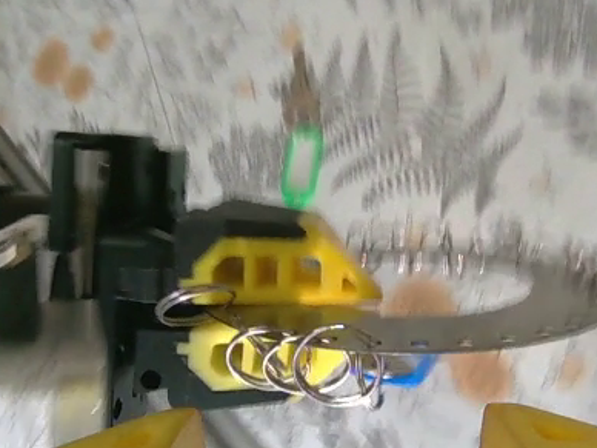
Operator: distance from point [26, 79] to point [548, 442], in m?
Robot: 0.514
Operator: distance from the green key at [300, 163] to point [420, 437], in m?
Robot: 0.166
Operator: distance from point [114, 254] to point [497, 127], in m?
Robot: 0.213
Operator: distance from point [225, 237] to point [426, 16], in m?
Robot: 0.222
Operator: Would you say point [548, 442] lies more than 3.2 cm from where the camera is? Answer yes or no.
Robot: yes
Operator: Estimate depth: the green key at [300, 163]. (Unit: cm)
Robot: 35.9
